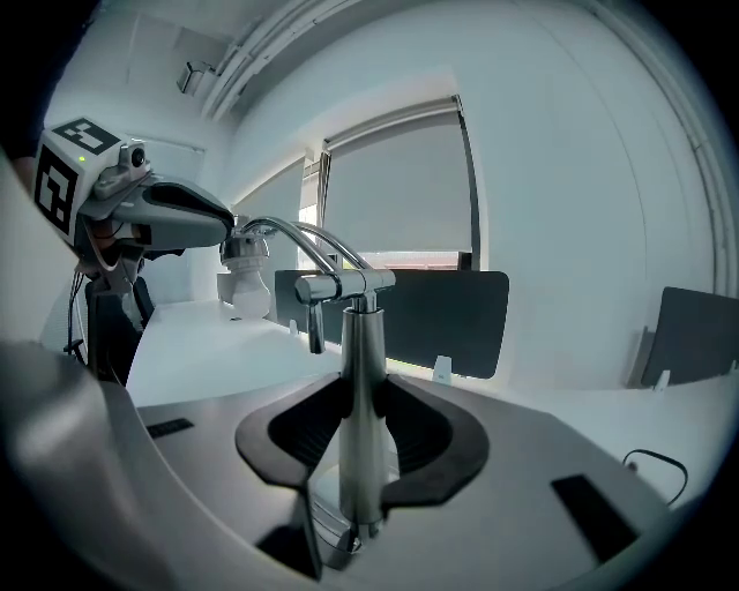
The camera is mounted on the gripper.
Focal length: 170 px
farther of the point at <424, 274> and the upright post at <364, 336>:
point at <424, 274>
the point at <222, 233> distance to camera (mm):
131
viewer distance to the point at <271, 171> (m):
1.014
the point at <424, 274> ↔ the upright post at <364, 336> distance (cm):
33.3
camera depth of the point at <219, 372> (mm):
364
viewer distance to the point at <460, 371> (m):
0.358
